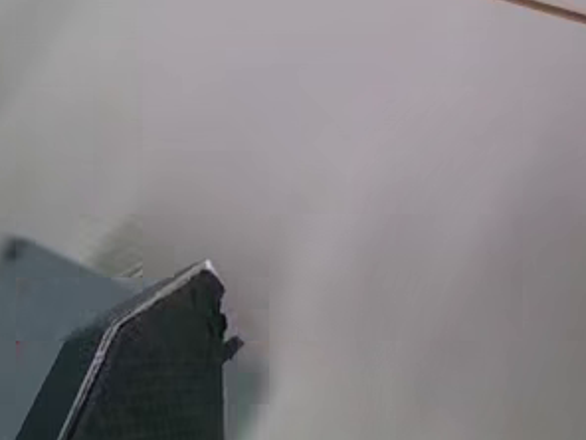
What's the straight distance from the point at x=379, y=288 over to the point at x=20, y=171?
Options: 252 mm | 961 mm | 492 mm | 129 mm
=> 129 mm
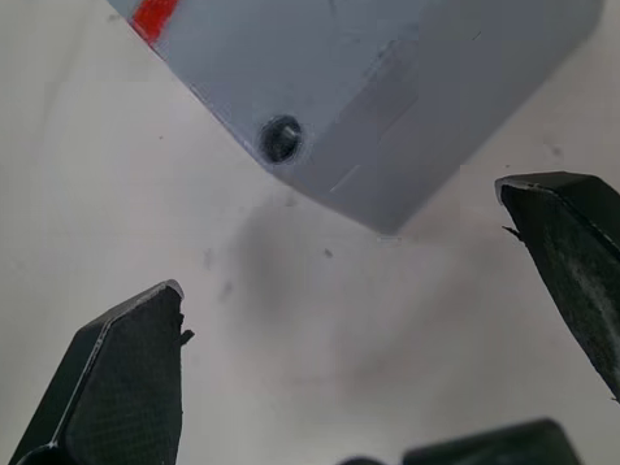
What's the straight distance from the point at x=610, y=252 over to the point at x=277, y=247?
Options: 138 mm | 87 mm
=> 87 mm
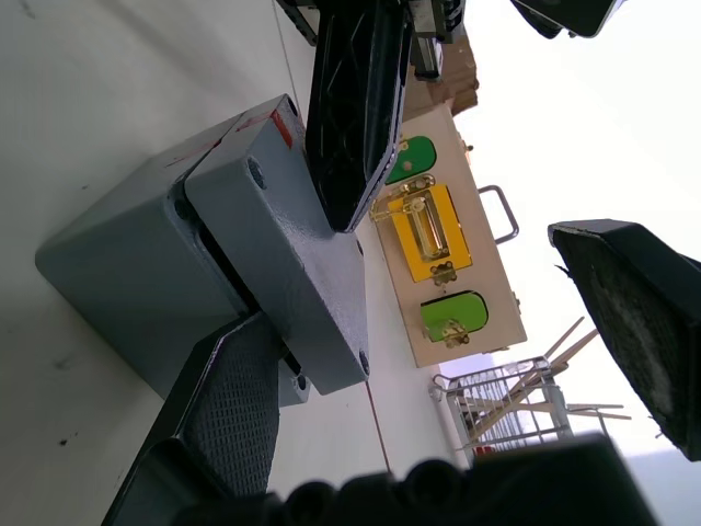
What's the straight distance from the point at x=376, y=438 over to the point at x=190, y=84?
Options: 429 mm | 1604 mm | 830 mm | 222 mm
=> 222 mm
